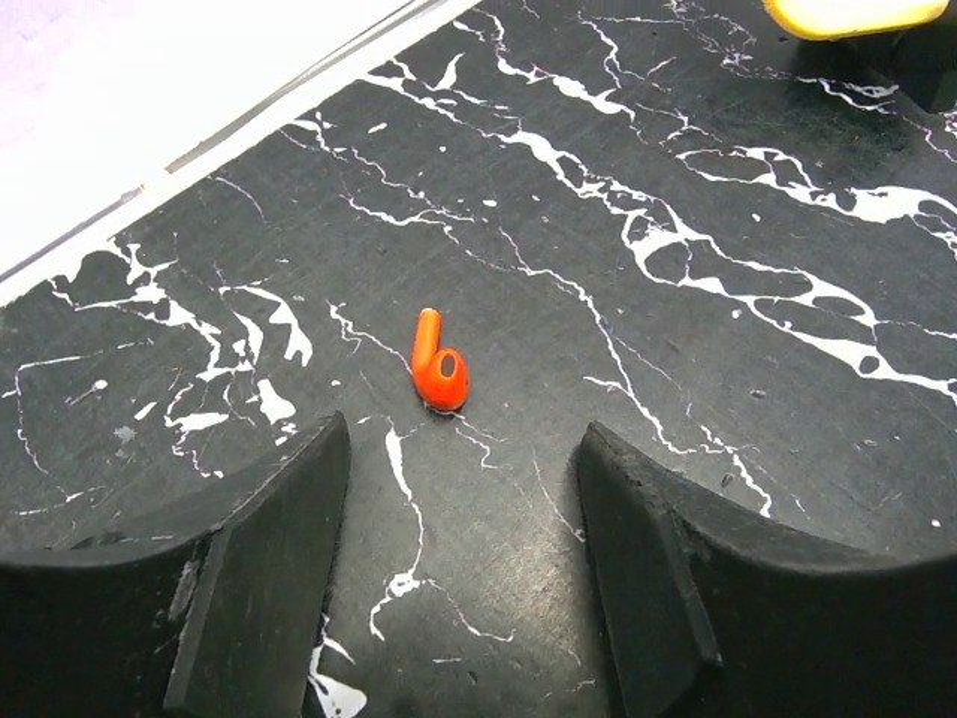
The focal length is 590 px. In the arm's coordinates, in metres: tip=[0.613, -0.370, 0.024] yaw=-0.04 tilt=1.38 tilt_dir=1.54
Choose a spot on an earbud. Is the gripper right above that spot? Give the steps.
Earbud: pixel (440, 373)
Where the gripper would land: (461, 445)
Error right in the image ~ -0.006 m
Error up in the image ~ 0.014 m
Image right, in the arm's axes = (cos(yaw), sin(yaw)) = (cos(-0.04), sin(-0.04)) = (0.999, -0.040)
Image up, in the arm's axes = (-sin(yaw), cos(yaw)) = (0.040, 0.999)
Move = error right * image right + error up * image up = -0.006 * (0.999, -0.040) + 0.014 * (0.040, 0.999) = (-0.005, 0.014) m
Target = tip + move = (0.613, -0.370) + (-0.005, 0.014) = (0.608, -0.356) m
Length of the move = sqrt((-0.005)**2 + 0.014**2) = 0.015 m
Lined up (within 0.02 m)? 0.015 < 0.02, so yes
